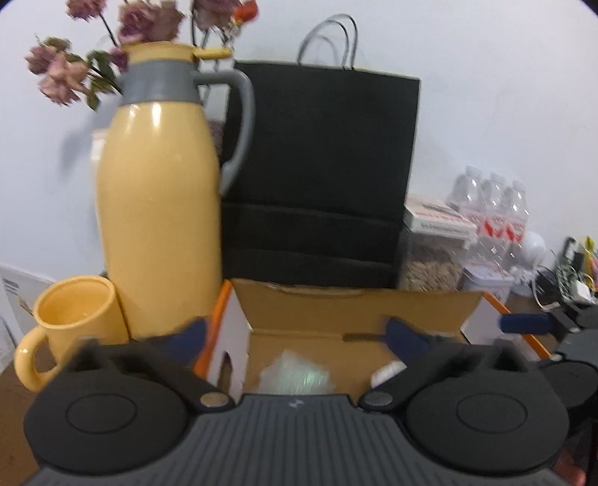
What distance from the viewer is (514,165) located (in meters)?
0.42

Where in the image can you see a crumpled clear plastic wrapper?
[295, 376]

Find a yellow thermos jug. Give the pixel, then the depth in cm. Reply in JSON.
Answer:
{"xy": [156, 194], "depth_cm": 21.5}

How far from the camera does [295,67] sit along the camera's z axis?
306 millimetres

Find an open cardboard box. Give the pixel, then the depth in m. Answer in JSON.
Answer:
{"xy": [355, 310], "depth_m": 0.301}

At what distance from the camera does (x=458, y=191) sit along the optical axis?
439 mm

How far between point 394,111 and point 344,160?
0.09 metres

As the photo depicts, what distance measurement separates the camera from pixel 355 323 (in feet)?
1.02

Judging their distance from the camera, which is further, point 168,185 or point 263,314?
point 263,314

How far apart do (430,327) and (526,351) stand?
13.5 centimetres

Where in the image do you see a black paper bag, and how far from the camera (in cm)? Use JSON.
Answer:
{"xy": [321, 175], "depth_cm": 35.0}

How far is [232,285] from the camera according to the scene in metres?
0.28

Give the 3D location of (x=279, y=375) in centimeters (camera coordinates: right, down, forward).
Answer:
(-1.8, 12.4, 25.4)

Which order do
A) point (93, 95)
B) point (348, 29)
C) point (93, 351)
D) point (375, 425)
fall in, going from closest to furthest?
point (375, 425) < point (93, 351) < point (93, 95) < point (348, 29)

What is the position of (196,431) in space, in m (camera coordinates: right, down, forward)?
(-0.021, 0.038, 0.046)

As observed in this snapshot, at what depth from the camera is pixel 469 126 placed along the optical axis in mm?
405

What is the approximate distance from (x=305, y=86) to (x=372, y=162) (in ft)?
0.43

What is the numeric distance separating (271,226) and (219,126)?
0.16 m

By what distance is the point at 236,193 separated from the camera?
1.193 ft

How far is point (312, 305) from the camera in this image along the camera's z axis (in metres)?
0.30
